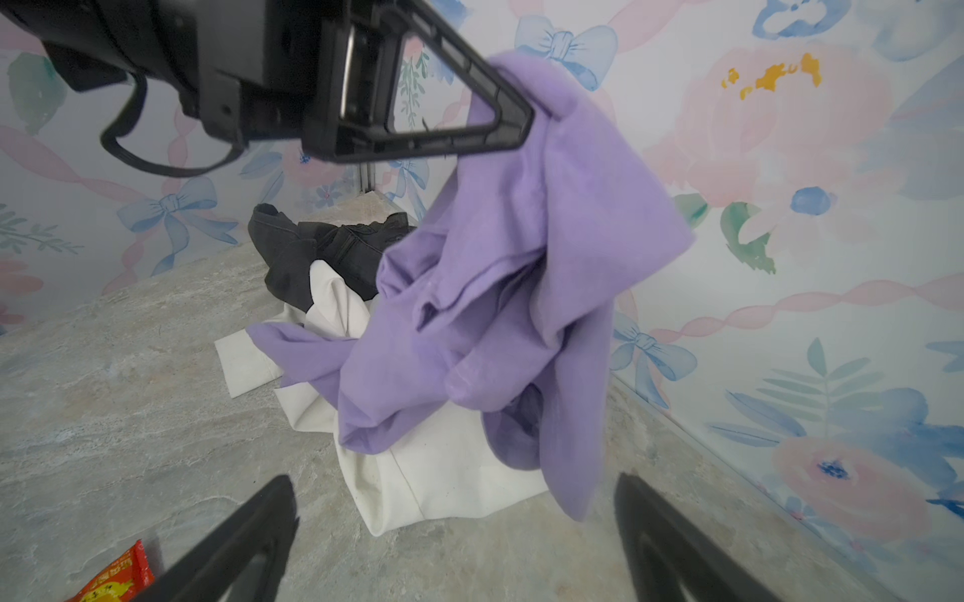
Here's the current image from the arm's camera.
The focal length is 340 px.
Say whether the arm needs to shift left or right to align with the cream-white cloth @ [393, 490]. Tell me briefly. Answer: I'd say left.
Which one's closer to the fingers, the lavender cloth @ [554, 222] or the dark garment @ [289, 243]? Tell me briefly. Answer: I'd say the lavender cloth.
With 7 cm more along my pointing direction, would I still be short of the cream-white cloth @ [393, 490]? Answer: Yes
